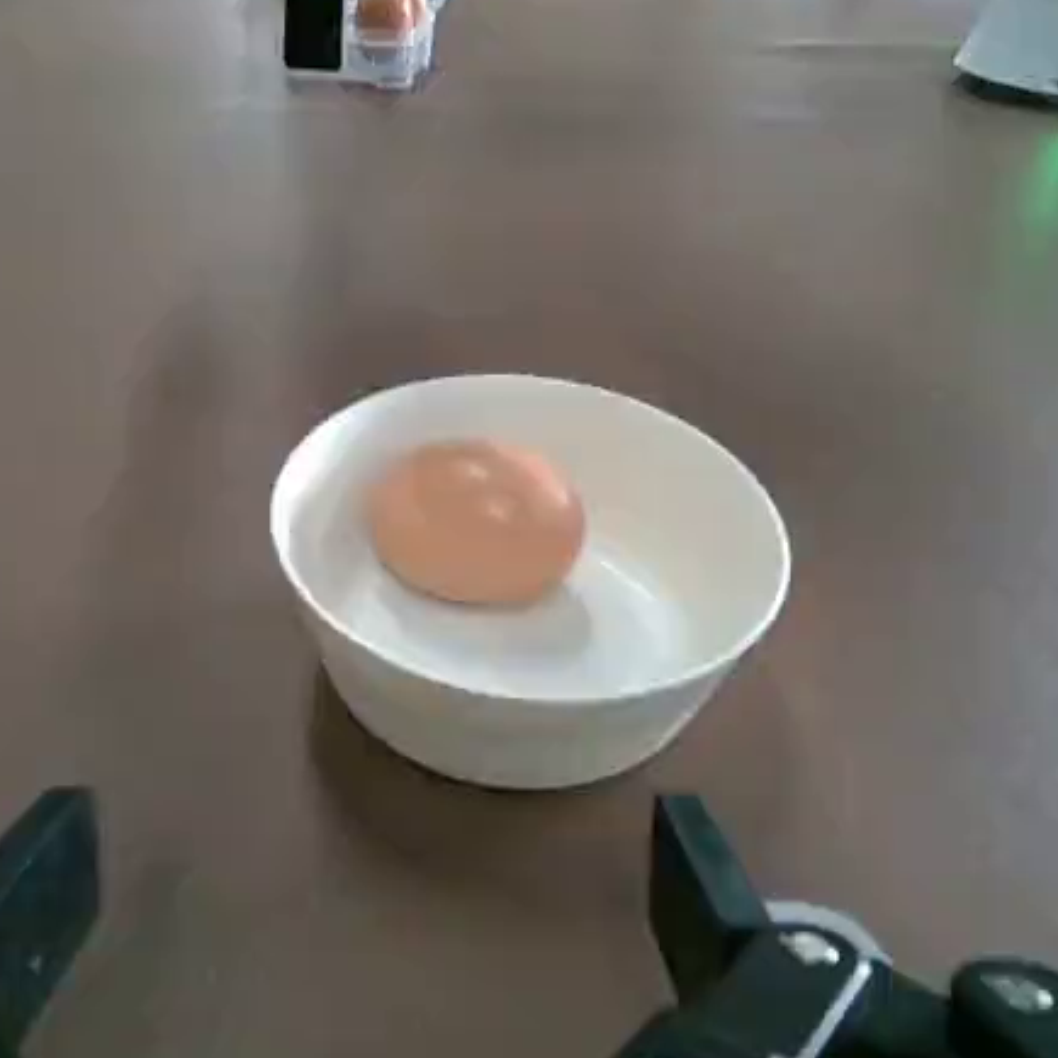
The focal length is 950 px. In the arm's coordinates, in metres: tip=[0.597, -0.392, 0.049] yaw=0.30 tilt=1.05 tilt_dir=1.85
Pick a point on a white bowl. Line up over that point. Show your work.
White bowl: at (660, 599)
Spot straight below the gripper: (382, 950)
Gap right in the image ≈ 0.070 m
Gap up in the image ≈ 0.095 m
Image right, in the arm's axes = (cos(yaw), sin(yaw)) = (cos(0.30), sin(0.30)) = (0.955, 0.296)
Image up, in the arm's axes = (-sin(yaw), cos(yaw)) = (-0.296, 0.955)
Move = gap right × image right + gap up × image up = 0.070 × (0.955, 0.296) + 0.095 × (-0.296, 0.955) = (0.039, 0.111) m
Target = tip + move = (0.597, -0.392) + (0.039, 0.111) = (0.636, -0.281) m
Length of the move = √(0.039² + 0.111²) = 0.118 m
Lined up already (within 0.02 m)? 0.118 ≥ 0.02, so no
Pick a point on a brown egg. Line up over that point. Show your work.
Brown egg: at (477, 521)
Spot straight below the gripper: (382, 950)
Gap right in the image ≈ 0.019 m
Gap up in the image ≈ 0.092 m
Image right, in the arm's axes = (cos(yaw), sin(yaw)) = (cos(0.30), sin(0.30)) = (0.955, 0.296)
Image up, in the arm's axes = (-sin(yaw), cos(yaw)) = (-0.296, 0.955)
Move = gap right × image right + gap up × image up = 0.019 × (0.955, 0.296) + 0.092 × (-0.296, 0.955) = (-0.009, 0.093) m
Target = tip + move = (0.597, -0.392) + (-0.009, 0.093) = (0.588, -0.299) m
Length of the move = √((-0.009)² + 0.093²) = 0.093 m
Lined up already (within 0.02 m)? 0.093 ≥ 0.02, so no
